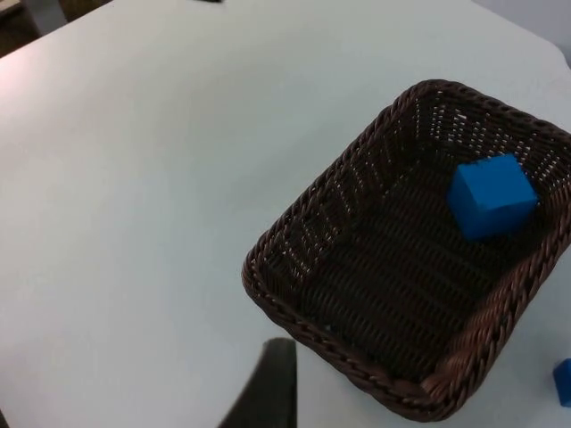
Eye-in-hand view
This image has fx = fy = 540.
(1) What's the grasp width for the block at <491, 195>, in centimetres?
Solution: That'd be about 7.1 centimetres.
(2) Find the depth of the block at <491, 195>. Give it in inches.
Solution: The depth is 17.8 inches.
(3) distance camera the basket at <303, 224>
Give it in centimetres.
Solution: Roughly 46.1 centimetres from the viewpoint.
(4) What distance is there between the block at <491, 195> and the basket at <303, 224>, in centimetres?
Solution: Straight line: 15.7 centimetres.
